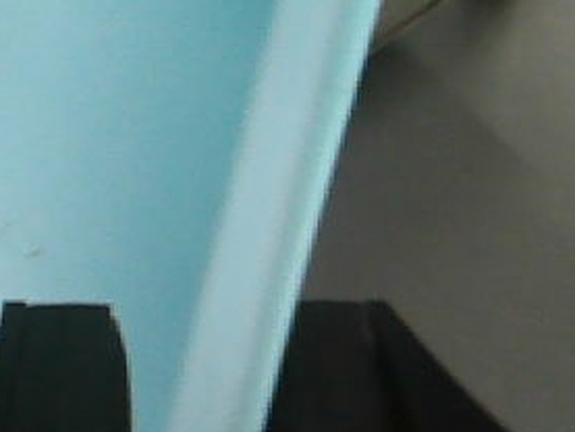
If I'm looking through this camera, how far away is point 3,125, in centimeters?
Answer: Roughly 19.9 centimeters from the viewpoint.
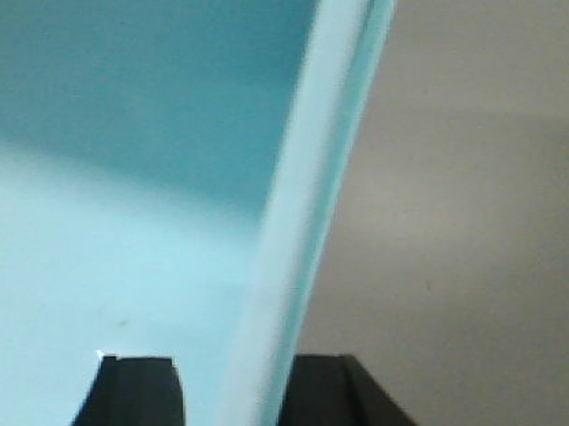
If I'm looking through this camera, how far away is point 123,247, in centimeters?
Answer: Roughly 23.1 centimeters from the viewpoint.
